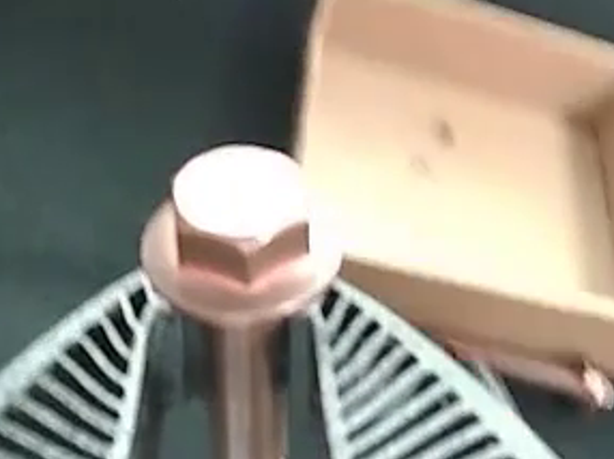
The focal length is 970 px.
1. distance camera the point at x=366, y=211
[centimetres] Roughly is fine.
about 38 cm
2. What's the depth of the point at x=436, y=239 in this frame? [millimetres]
about 388 mm
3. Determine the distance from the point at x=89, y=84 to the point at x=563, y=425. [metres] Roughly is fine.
about 0.22 m
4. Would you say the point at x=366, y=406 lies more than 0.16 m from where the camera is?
no
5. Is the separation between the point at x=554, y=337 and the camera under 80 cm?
yes
